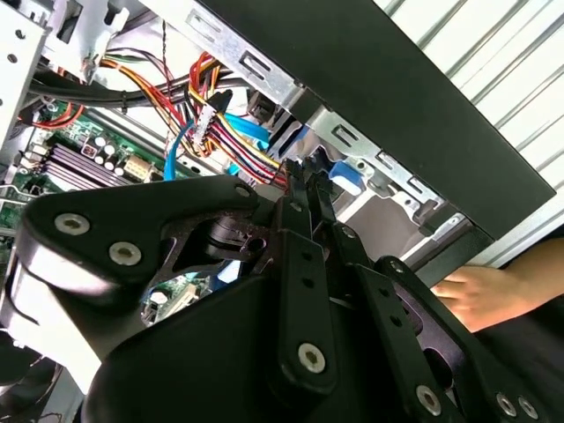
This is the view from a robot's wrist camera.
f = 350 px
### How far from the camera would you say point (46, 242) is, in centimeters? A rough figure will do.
6 centimeters

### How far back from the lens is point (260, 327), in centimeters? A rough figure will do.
7 centimeters

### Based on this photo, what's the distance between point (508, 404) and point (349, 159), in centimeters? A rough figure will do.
12 centimeters

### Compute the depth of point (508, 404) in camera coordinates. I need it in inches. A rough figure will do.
3 inches

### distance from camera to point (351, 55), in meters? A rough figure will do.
0.13 meters

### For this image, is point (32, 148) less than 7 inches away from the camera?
no

